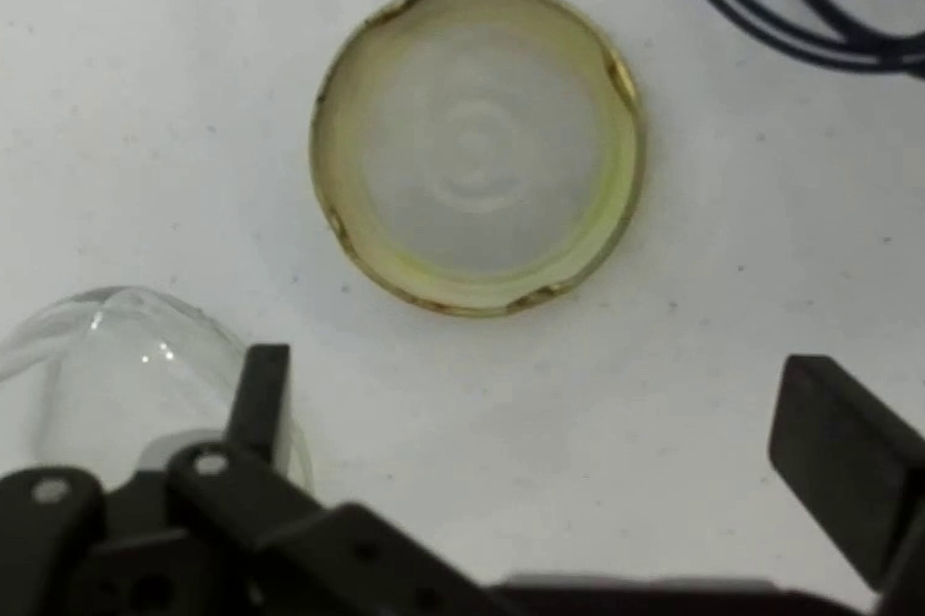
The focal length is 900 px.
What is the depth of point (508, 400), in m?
0.198
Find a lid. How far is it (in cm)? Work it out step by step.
Position in the image: (478, 154)
Endpoints: (309, 147), (643, 147)
Span in pixels = 643 - 309 = 334 px
Real span ≈ 6.8 cm
Depth = focal length * real span / span in pixels = 900 * 6.8 / 334 = 18.3 cm
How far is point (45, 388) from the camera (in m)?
0.232
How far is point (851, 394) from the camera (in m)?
0.140
